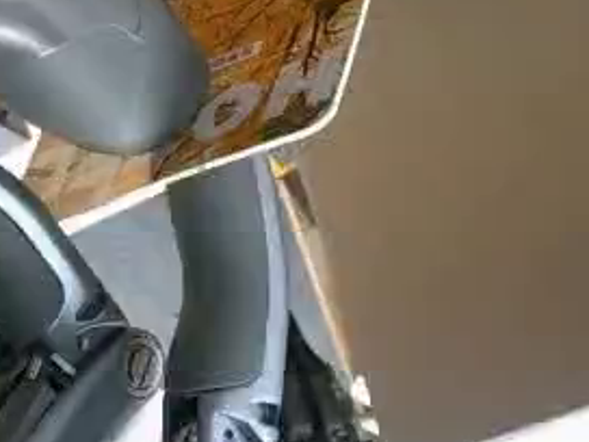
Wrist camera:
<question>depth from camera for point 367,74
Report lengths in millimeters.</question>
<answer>330 millimeters.</answer>
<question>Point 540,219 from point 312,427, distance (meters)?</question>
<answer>1.901 meters.</answer>
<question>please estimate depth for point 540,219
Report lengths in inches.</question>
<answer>11.1 inches.</answer>
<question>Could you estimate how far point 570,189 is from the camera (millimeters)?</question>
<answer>284 millimeters.</answer>
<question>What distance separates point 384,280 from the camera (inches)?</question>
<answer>11.3 inches.</answer>
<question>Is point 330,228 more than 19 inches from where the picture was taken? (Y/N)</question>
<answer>N.</answer>
